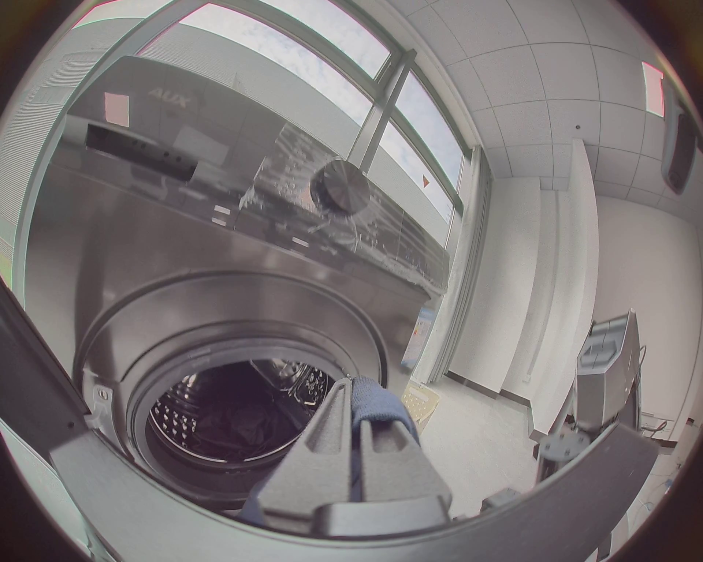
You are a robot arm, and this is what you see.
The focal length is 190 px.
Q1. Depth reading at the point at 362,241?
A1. About 20.9 cm

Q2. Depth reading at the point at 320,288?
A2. About 20.1 cm

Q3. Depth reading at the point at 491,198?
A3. About 205.4 cm

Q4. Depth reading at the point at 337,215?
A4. About 18.6 cm

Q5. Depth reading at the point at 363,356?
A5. About 27.2 cm

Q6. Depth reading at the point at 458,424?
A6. About 105.6 cm

